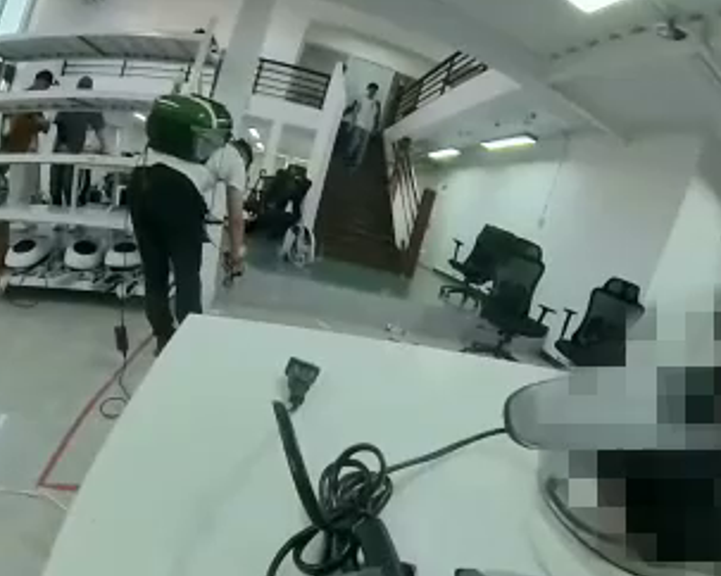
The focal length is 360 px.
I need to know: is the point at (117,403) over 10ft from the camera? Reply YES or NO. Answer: NO
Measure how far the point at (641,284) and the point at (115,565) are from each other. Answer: 11.8ft
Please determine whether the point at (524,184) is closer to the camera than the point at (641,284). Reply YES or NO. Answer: NO
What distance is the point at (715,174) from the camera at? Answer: 7.5ft
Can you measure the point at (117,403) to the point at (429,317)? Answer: 8.6ft
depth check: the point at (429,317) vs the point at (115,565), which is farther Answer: The point at (429,317)
